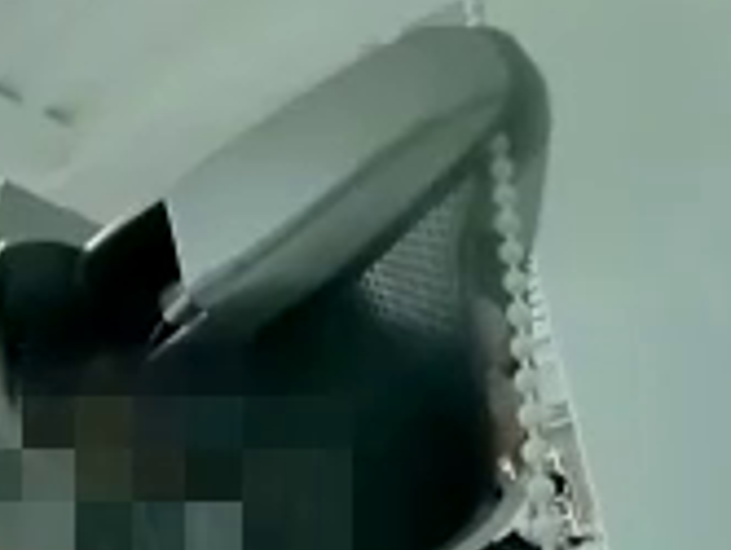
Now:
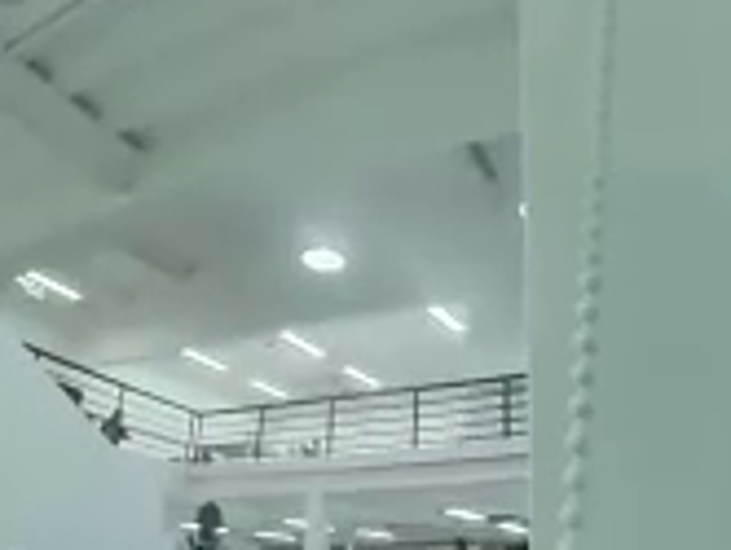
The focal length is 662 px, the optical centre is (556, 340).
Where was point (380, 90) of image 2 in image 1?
[293, 1]
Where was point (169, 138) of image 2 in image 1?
[95, 104]
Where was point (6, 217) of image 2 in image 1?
out of view
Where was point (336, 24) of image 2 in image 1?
out of view
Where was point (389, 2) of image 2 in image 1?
out of view
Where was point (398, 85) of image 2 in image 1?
out of view
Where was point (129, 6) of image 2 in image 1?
out of view
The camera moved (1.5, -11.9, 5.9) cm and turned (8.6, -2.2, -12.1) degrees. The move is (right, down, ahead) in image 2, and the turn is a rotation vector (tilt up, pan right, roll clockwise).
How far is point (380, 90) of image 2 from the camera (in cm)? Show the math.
Match in image 1: (293, 1)
Lens distortion: too large to triangulate
Estimated depth ≈ 193.7 cm
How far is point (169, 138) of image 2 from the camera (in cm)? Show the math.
Match in image 1: (95, 104)
Lens distortion: too large to triangulate
Estimated depth ≈ 212.6 cm
